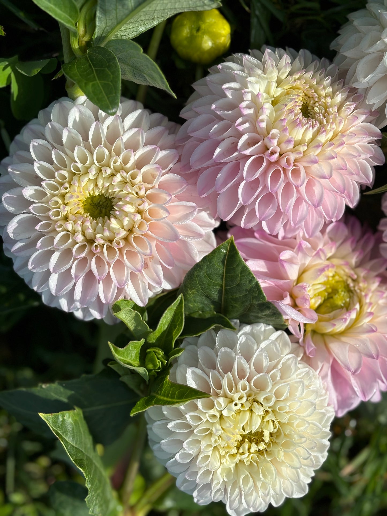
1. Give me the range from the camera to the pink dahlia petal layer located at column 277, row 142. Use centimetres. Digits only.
32.9
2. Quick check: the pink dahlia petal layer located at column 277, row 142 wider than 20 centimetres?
No.
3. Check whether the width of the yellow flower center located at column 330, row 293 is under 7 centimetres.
Yes.
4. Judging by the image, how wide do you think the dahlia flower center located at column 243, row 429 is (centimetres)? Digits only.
3.7
